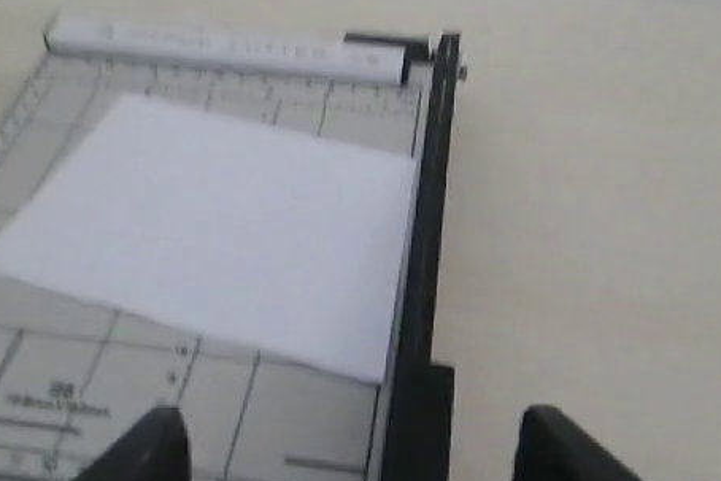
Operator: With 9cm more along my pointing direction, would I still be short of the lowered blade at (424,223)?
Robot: yes
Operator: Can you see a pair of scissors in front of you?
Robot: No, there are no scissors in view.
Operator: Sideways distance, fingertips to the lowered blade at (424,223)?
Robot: right 2.6cm
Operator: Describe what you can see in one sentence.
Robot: A white sheet of paper lies at an angle on a grey paper cutter marked with grid lines, with a black arm along its right side, on a pale surface, and two dark gripper tips show at the bottom of the view.
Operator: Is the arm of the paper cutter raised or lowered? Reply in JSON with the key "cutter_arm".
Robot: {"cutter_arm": "lowered"}
